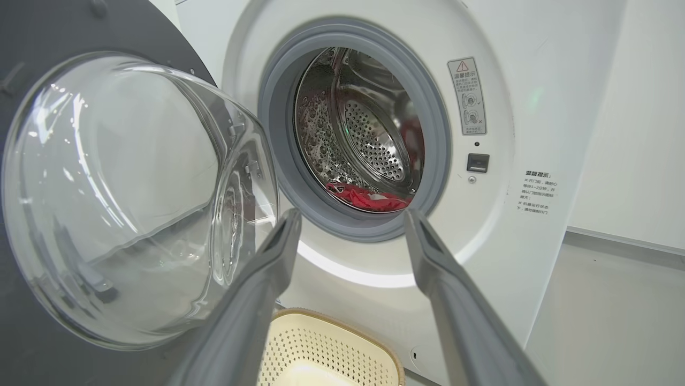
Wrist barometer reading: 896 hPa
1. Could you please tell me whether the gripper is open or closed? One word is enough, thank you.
Open
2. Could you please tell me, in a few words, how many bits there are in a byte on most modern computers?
Eight bits
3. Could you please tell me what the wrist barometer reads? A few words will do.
896 hPa
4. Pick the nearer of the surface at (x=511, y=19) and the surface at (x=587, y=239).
The surface at (x=511, y=19)
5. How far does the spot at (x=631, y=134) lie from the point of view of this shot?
584 mm
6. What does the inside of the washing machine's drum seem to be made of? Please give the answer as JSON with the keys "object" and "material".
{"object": "washing machine drum", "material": "metal"}
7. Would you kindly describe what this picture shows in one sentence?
A two-fingered gripper reaches towards an open front-loading washing machine with some red fabric inside, and a cream-coloured basket with holes sits below it.
